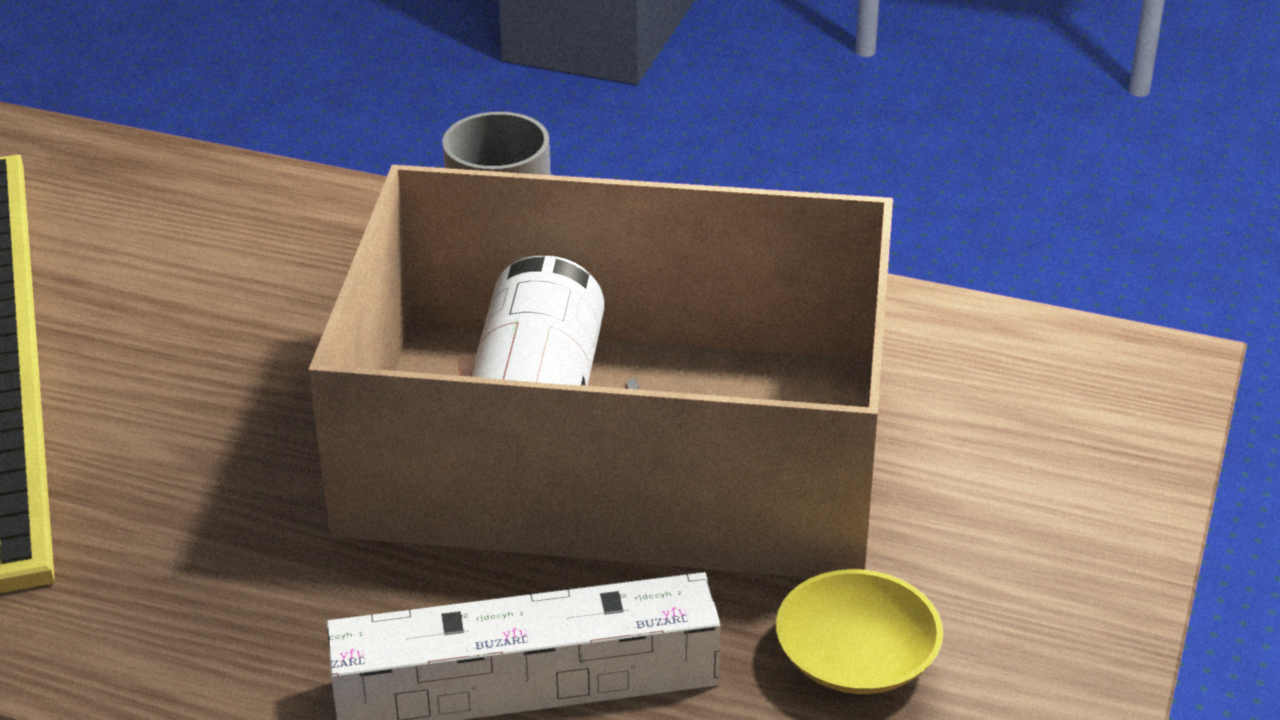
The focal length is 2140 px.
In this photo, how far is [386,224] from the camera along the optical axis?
49.77 inches

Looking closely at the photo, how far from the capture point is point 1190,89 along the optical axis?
2.914 meters

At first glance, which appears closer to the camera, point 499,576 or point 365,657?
point 365,657

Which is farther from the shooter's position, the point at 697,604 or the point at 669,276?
the point at 669,276

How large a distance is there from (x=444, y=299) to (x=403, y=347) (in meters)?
0.039

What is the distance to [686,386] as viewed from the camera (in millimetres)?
1304

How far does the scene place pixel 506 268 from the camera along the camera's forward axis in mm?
1262

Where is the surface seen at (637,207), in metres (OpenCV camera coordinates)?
(-0.001, -0.091, 1.277)

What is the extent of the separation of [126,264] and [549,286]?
0.340m

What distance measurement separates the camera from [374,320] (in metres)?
1.252

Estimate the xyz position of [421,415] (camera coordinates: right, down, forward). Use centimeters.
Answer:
(-11.7, 3.0, 114.0)

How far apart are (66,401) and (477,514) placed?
0.961 ft

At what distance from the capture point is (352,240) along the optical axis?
4.704 feet

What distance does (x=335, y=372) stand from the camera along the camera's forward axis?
3.705ft

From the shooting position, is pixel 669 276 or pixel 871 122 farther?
pixel 871 122

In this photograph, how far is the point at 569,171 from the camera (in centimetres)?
276.4

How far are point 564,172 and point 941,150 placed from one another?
49.4 centimetres

